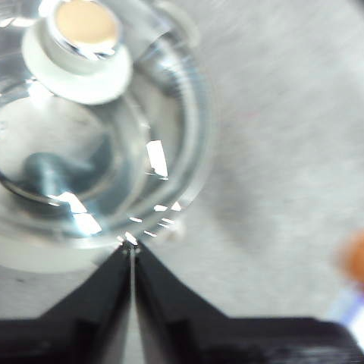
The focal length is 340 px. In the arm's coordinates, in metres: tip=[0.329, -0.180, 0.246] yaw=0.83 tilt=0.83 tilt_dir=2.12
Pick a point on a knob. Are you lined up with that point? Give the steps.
Knob: at (83, 43)
Going straight down, the gripper lands at: (62, 312)
Offset right in the image ≈ -0.022 m (as if seen from straight overhead; perspective puts the point's pixel right of the landing spot)
Offset up in the image ≈ 0.132 m
Image right, in the arm's axes = (cos(yaw), sin(yaw)) = (cos(0.83), sin(0.83)) = (0.675, 0.738)
Image up, in the arm's axes = (-sin(yaw), cos(yaw)) = (-0.738, 0.675)
Move = offset right · image right + offset up · image up = -0.022 · (0.675, 0.738) + 0.132 · (-0.738, 0.675) = (-0.112, 0.073) m
Goal = tip + move = (0.329, -0.180) + (-0.112, 0.073) = (0.217, -0.107) m
Length of the move = √((-0.112)² + 0.073²) = 0.134 m
Lined up (within 0.02 m)? 0.134 ≥ 0.02, so no
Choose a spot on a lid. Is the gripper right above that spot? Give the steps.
Lid: at (47, 122)
Going straight down, the gripper lands at: (62, 312)
Offset right in the image ≈ -0.036 m
Offset up in the image ≈ 0.185 m
Image right, in the arm's axes = (cos(yaw), sin(yaw)) = (cos(0.83), sin(0.83)) = (0.675, 0.738)
Image up, in the arm's axes = (-sin(yaw), cos(yaw)) = (-0.738, 0.675)
Move = offset right · image right + offset up · image up = -0.036 · (0.675, 0.738) + 0.185 · (-0.738, 0.675) = (-0.161, 0.098) m
Goal = tip + move = (0.329, -0.180) + (-0.161, 0.098) = (0.168, -0.082) m
Length of the move = √((-0.161)² + 0.098²) = 0.188 m
Lined up (within 0.02 m)? 0.188 ≥ 0.02, so no
